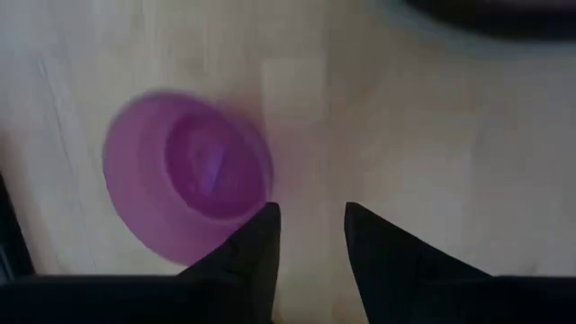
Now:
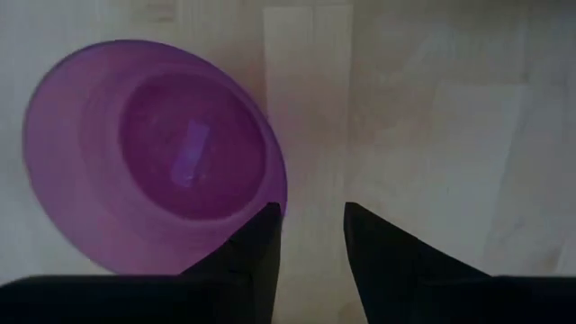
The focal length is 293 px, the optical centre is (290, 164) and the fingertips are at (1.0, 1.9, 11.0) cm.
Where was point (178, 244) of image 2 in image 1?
[206, 236]
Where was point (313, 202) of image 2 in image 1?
[307, 209]
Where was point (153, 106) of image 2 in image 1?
[186, 133]
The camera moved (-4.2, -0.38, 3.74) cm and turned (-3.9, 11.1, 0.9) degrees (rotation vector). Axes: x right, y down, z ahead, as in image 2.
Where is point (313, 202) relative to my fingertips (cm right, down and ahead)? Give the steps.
Same point in image 1: (307, 209)
Lens distortion: small
Without the rotation = (307, 209) rotated by (3.9, -11.1, -0.9) degrees = (251, 189)
Disparity in x = 251 - 313 = -62 px
Pixels from centre = 251 - 290 = -39 px
Depth = (focal length * move right - pixels from centre * move ahead) / disparity = (293 * (-4.2) - (-39) * 3.74) / (-62) = (-1230.6 - (-145.86)) / (-62) = -1084.74 / (-62) = 17.5 cm
Right of the camera = (x - centre x) * depth / focal length = (313 - 290) * 17.5 / 293 = 1.4 cm
Down from the camera = (y - centre y) * depth / focal length = (202 - 164) * 17.5 / 293 = 2.3 cm
From the fingertips = (right, down, depth) - fingertips = (1.4, 2.3, 17.5) - (1.0, 1.9, 11.0) = (0.4, 0.4, 6.5) cm
Between the fingers? no
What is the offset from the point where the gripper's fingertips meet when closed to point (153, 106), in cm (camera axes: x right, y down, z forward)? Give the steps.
Same point in image 1: (186, 133)
Lens distortion: small
Without the rotation = (186, 133) rotated by (3.9, -11.1, -0.9) degrees = (114, 111)
Disparity in x = 114 - 153 = -39 px
Pixels from centre = 114 - 290 = -176 px
Depth = (focal length * move right - pixels from centre * move ahead) / disparity = (293 * (-4.2) - (-176) * 3.74) / (-39) = (-1230.6 - (-658.24)) / (-39) = -572.36 / (-39) = 14.7 cm
Right of the camera = (x - centre x) * depth / focal length = (153 - 290) * 14.7 / 293 = -6.9 cm
Down from the camera = (y - centre y) * depth / focal length = (106 - 164) * 14.7 / 293 = -2.9 cm
From the fingertips = (right, down, depth) - fingertips = (-6.9, -2.9, 14.7) - (1.0, 1.9, 11.0) = (-7.9, -4.8, 3.7) cm
Between the fingers? no
